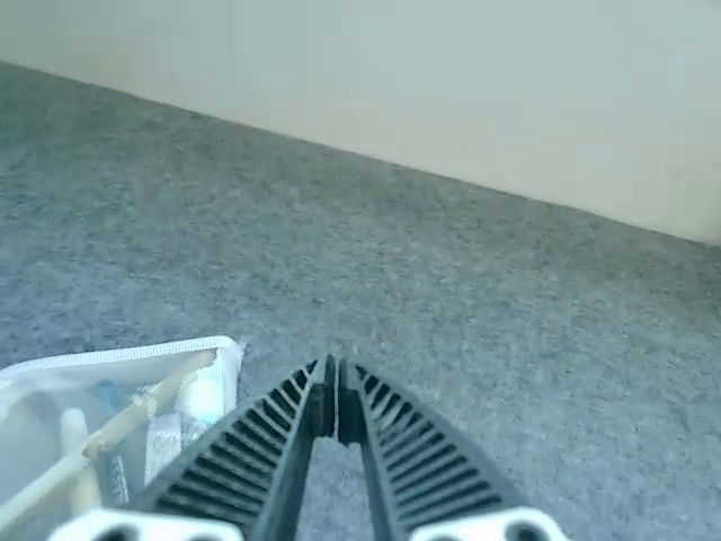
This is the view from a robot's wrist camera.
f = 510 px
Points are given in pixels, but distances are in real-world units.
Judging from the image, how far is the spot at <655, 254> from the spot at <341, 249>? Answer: 0.291 metres.
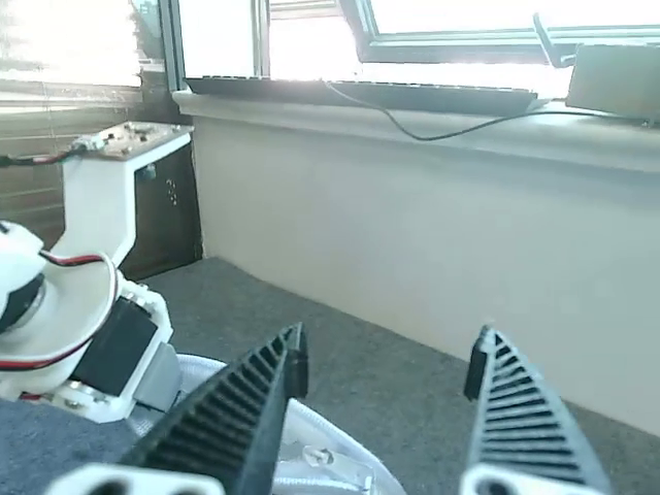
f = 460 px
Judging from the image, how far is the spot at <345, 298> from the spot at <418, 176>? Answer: 0.211 metres.
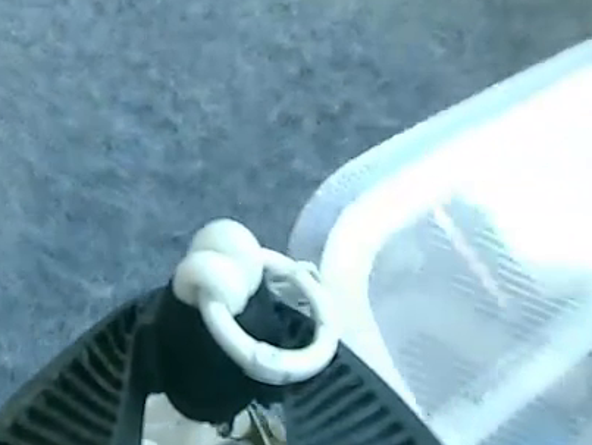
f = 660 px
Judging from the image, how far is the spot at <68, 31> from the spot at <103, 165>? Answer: 0.056 metres.
